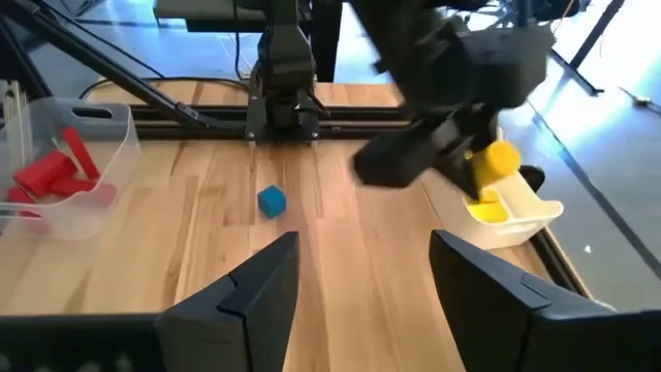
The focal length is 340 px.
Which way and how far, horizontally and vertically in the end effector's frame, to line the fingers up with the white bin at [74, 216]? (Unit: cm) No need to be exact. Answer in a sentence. To center the white bin at [74, 216] on the tool axis, the gripper moves 33 cm to the left and 12 cm down.
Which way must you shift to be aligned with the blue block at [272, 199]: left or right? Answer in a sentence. To center on the blue block at [272, 199], the arm must translate left.
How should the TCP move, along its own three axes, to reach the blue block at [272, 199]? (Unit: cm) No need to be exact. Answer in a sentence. In the end effector's own frame, reaching the blue block at [272, 199] takes a move of 10 cm to the left, 13 cm down and 34 cm forward.
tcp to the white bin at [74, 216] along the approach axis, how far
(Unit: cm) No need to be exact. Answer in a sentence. Projected onto the approach axis, the distance from the fingertips to the white bin at [74, 216] comes to 26 cm.
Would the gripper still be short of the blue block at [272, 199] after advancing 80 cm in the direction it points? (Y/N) N
